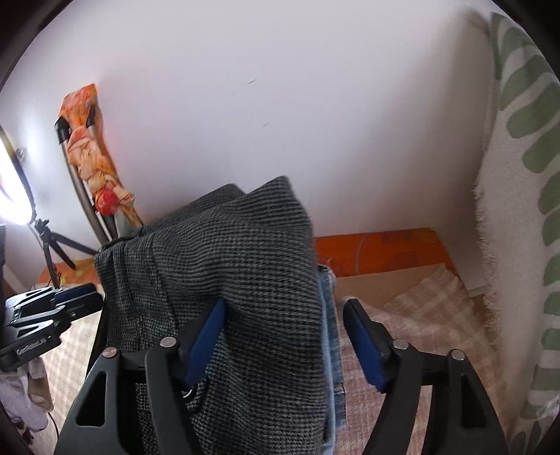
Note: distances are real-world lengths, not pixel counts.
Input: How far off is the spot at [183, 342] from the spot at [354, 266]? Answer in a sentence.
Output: Taking depth into account, the spot at [354, 266] and the spot at [183, 342] are 10 inches apart.
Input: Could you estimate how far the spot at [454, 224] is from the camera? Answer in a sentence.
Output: The camera sees the spot at [454, 224] at a depth of 11 inches.
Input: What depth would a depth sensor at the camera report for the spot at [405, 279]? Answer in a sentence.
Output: Measured from the camera, the spot at [405, 279] is 10 inches away.
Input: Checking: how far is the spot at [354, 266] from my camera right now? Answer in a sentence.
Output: From the viewpoint of this photo, the spot at [354, 266] is 12 inches away.
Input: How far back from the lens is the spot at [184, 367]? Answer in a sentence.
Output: The estimated depth of the spot at [184, 367] from the camera is 2 inches.
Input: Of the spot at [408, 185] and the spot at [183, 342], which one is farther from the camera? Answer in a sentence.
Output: Looking at the spot at [183, 342] and the spot at [408, 185], the one further back is the spot at [408, 185].
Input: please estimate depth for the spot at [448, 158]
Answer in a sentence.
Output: The spot at [448, 158] lies at roughly 8 inches from the camera.
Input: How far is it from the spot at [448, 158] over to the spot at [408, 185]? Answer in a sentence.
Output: Taking depth into account, the spot at [448, 158] and the spot at [408, 185] are 3 inches apart.
